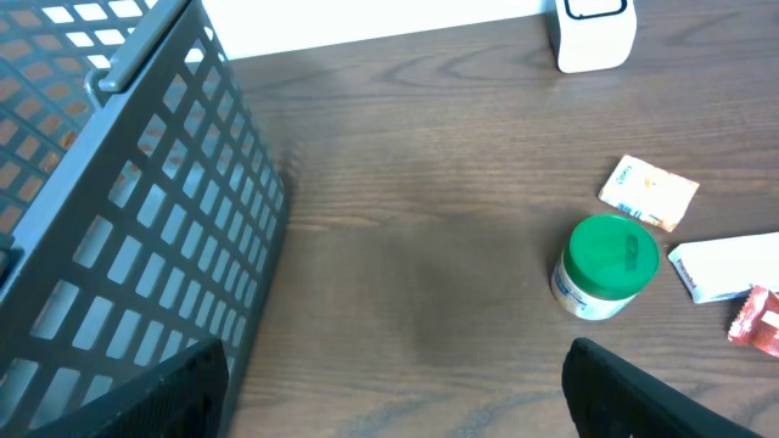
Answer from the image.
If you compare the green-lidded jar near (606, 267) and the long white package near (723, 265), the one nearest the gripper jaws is the green-lidded jar.
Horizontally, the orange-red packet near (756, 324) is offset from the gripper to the right.
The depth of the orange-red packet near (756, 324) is 325mm.
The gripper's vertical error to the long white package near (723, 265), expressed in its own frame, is 116mm down.
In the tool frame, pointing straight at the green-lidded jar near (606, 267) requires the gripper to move down.
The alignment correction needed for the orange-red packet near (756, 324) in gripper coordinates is 302mm right and 149mm down.
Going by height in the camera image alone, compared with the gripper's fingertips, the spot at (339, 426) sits lower.
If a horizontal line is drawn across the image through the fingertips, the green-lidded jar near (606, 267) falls above it.
